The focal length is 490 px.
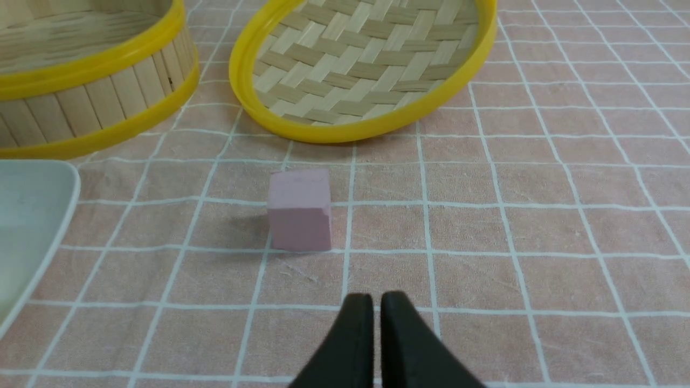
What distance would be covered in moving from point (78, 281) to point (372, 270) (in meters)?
0.170

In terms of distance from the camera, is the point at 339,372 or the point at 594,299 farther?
the point at 594,299

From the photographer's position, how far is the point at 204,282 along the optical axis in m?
0.282

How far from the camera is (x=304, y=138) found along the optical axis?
36.8cm

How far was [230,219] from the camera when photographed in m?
0.318

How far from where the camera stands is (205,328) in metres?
0.259

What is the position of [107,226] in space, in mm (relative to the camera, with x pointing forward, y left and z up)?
(316, 160, -15)

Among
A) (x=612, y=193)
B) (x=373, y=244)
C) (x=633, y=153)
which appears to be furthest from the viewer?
(x=633, y=153)

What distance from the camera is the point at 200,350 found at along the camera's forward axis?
250 mm

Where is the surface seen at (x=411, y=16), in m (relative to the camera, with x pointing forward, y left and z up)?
(0.432, -0.049, 0.164)

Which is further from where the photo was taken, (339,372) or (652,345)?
(652,345)

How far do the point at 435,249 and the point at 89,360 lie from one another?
0.195 m

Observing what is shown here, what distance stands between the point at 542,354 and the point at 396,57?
0.265 meters

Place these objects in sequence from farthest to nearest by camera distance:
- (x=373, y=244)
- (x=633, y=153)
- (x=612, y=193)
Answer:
(x=633, y=153), (x=612, y=193), (x=373, y=244)

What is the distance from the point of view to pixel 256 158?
36.4 centimetres

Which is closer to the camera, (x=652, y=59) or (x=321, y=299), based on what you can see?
(x=321, y=299)

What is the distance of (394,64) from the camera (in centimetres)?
40.7

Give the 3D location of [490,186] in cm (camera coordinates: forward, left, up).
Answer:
(33.7, -9.3, 1.2)

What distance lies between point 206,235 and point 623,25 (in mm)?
486

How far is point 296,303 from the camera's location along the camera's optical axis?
26.9cm

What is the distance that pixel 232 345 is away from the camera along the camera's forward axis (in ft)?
0.822

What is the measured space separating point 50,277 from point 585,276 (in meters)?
0.308

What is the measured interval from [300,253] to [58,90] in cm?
20.6
